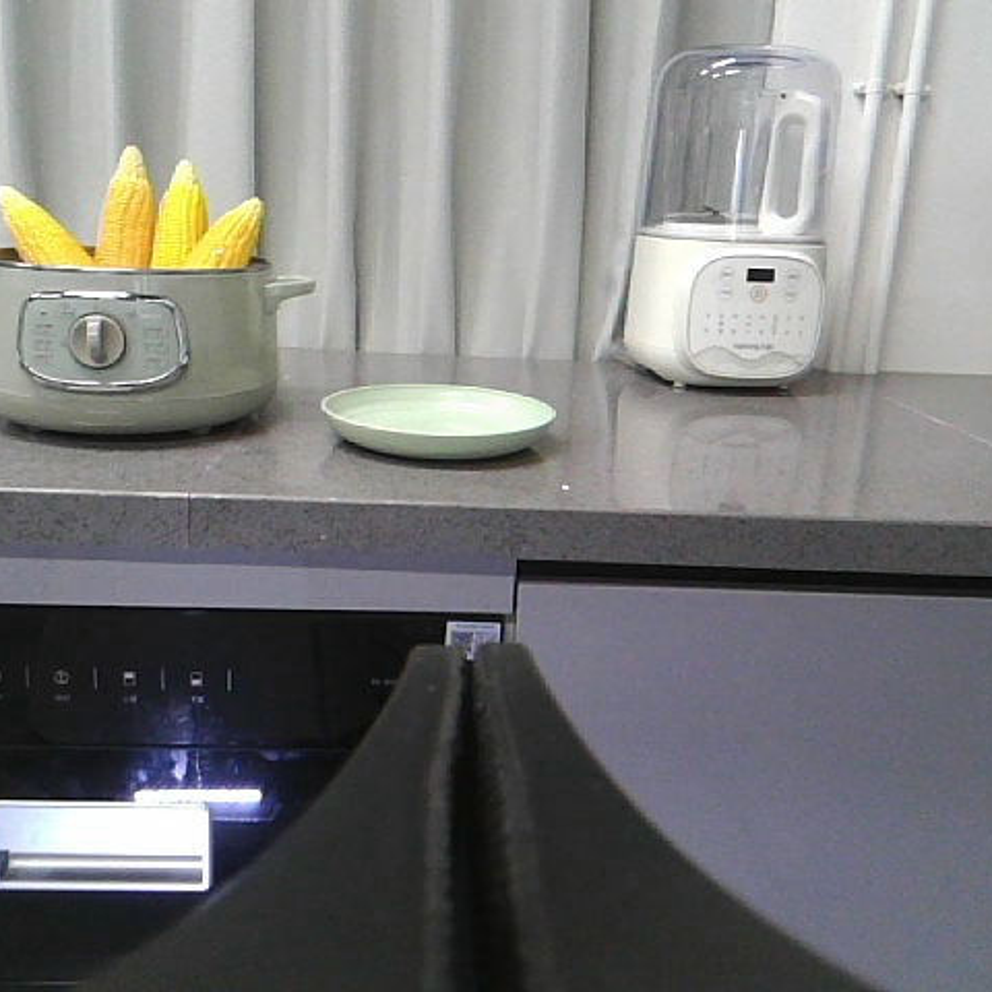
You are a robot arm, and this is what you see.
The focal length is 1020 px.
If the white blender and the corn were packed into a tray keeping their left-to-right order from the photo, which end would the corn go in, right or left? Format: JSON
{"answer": "left"}
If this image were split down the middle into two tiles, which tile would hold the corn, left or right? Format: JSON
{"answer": "left"}
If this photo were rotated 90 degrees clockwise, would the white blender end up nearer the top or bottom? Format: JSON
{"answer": "bottom"}
